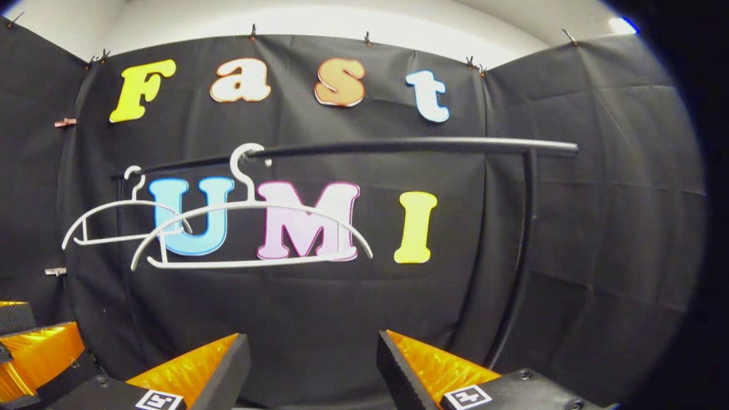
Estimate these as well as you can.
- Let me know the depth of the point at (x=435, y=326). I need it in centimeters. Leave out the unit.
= 99.3
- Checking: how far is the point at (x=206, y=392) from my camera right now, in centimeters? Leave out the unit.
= 6.4
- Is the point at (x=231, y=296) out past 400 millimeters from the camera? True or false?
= true
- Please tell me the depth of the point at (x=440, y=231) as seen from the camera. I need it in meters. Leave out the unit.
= 0.991
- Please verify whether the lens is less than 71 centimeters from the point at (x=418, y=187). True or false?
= false
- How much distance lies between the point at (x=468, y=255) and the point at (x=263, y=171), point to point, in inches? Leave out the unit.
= 34.0
